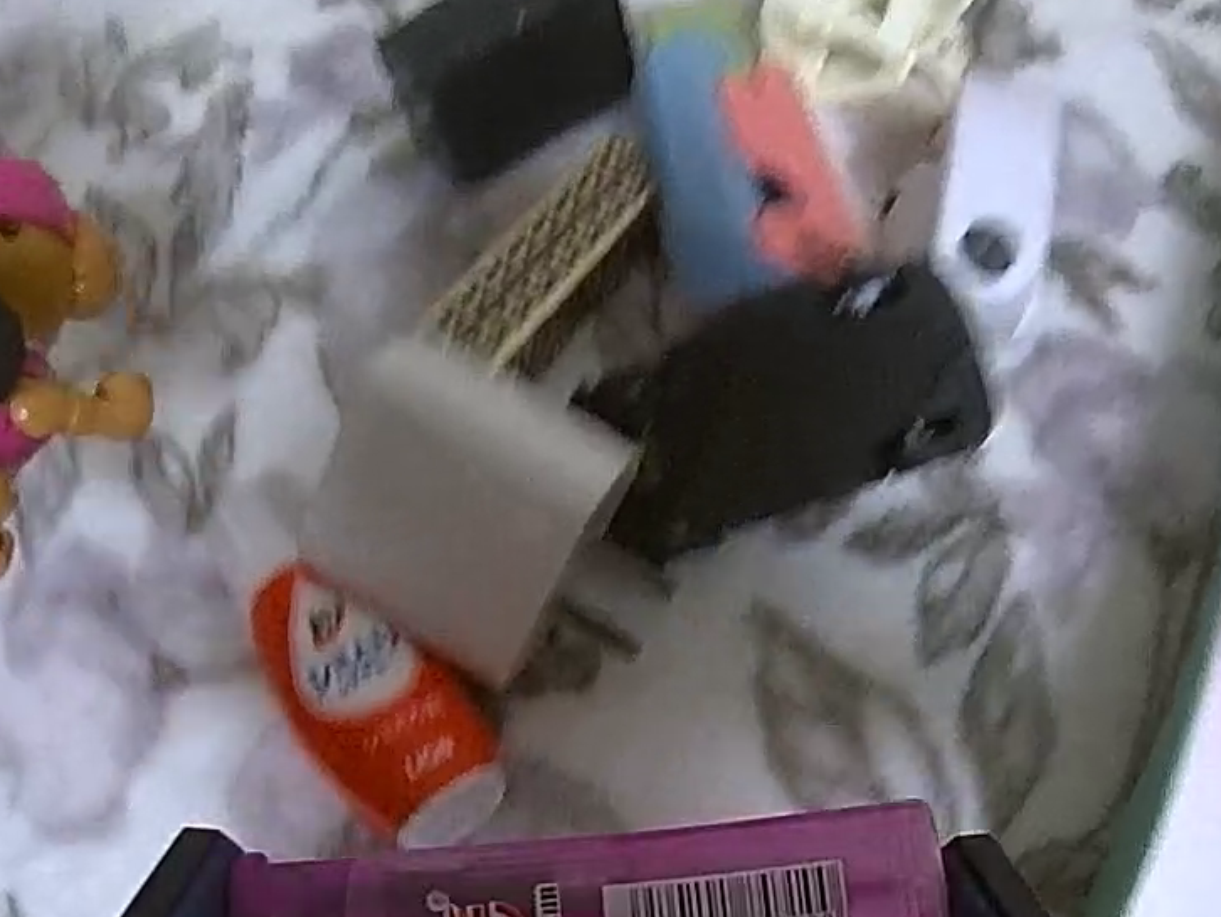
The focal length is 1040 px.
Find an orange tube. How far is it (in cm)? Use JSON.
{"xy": [374, 707], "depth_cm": 15.7}
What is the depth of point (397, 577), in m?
0.16
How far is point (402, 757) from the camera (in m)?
0.15
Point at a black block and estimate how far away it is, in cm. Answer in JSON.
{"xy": [508, 51], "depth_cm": 20.0}
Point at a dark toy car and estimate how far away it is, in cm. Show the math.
Location: (803, 404)
Endpoints: (741, 300), (816, 505)
Size in the image = √((816 − 741)² + (505 − 300)²) = 218 px
Physical size ≈ 3.6 cm
Depth = focal length × physical size ÷ size in the image = 1040 × 3.6 ÷ 218 = 17.2 cm
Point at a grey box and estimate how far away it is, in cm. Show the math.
Location: (466, 514)
Endpoints: (336, 430), (570, 569)
Size in the image = √((570 − 336)² + (569 − 430)²) = 272 px
Physical size ≈ 4.3 cm
Depth = focal length × physical size ÷ size in the image = 1040 × 4.3 ÷ 272 = 16.4 cm
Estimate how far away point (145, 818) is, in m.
0.18
